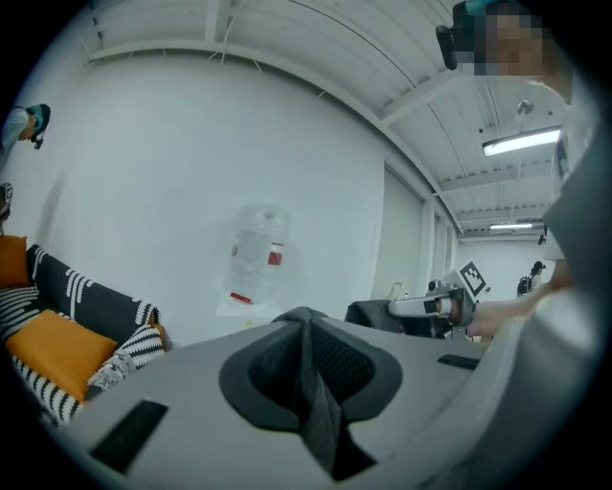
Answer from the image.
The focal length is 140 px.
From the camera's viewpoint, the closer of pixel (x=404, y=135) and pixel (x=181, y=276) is pixel (x=181, y=276).
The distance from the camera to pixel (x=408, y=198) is 80.4 in.
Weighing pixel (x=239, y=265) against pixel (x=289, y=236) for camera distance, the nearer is pixel (x=239, y=265).
